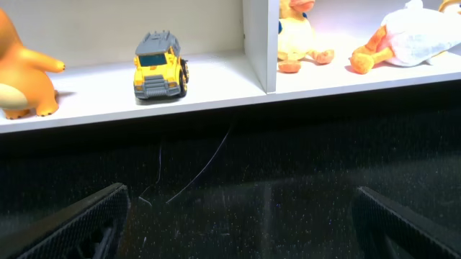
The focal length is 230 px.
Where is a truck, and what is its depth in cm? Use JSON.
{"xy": [160, 66], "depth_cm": 28.1}
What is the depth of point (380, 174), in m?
0.295
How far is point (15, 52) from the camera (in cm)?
26.5
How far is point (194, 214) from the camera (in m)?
0.267
